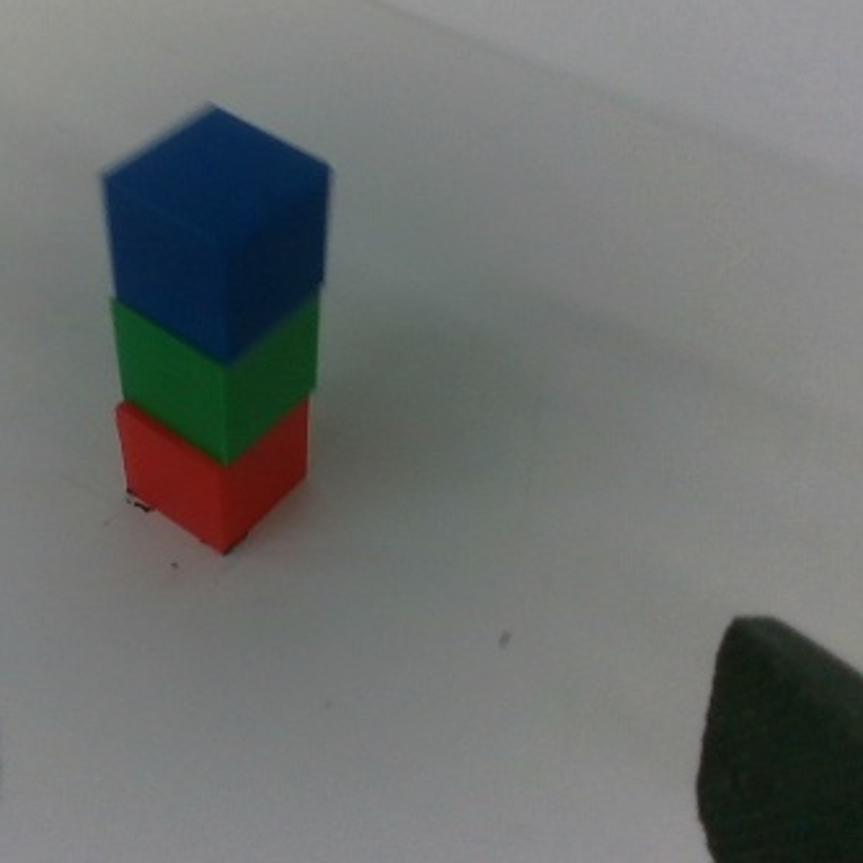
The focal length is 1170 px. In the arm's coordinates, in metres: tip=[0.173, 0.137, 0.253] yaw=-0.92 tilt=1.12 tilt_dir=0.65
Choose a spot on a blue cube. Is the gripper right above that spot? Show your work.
Blue cube: pixel (215, 200)
Going straight down, the gripper lands: below the image
Gap right in the image ≈ -0.027 m
Gap up in the image ≈ 0.213 m
Image right, in the arm's axes = (cos(yaw), sin(yaw)) = (cos(-0.92), sin(-0.92)) = (0.606, -0.796)
Image up, in the arm's axes = (-sin(yaw), cos(yaw)) = (0.796, 0.606)
Move = gap right × image right + gap up × image up = -0.027 × (0.606, -0.796) + 0.213 × (0.796, 0.606) = (0.153, 0.151) m
Goal = tip + move = (0.173, 0.137) + (0.153, 0.151) = (0.326, 0.288) m
Distance to move = √(0.153² + 0.151²) = 0.215 m
Lined up (within 0.02 m)? 0.215 ≥ 0.02, so no
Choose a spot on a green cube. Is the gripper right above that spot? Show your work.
Green cube: pixel (220, 401)
Going straight down, the gripper lands: below the image
Gap right in the image ≈ -0.026 m
Gap up in the image ≈ 0.198 m
Image right, in the arm's axes = (cos(yaw), sin(yaw)) = (cos(-0.92), sin(-0.92)) = (0.606, -0.796)
Image up, in the arm's axes = (-sin(yaw), cos(yaw)) = (0.796, 0.606)
Move = gap right × image right + gap up × image up = -0.026 × (0.606, -0.796) + 0.198 × (0.796, 0.606) = (0.142, 0.141) m
Goal = tip + move = (0.173, 0.137) + (0.142, 0.141) = (0.315, 0.278) m
Distance to move = √(0.142² + 0.141²) = 0.200 m
Lined up (within 0.02 m)? 0.200 ≥ 0.02, so no
